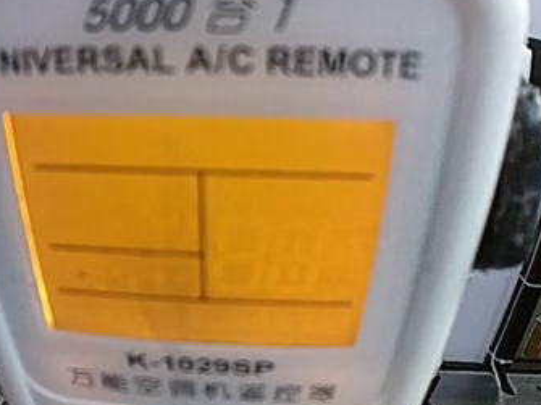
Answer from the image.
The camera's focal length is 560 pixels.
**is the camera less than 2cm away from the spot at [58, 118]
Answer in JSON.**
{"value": false}

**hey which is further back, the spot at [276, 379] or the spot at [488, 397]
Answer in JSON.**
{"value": "spot at [488, 397]"}

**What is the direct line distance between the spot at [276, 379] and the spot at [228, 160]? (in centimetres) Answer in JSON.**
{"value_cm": 2.8}

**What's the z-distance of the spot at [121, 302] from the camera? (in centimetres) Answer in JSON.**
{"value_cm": 5.7}

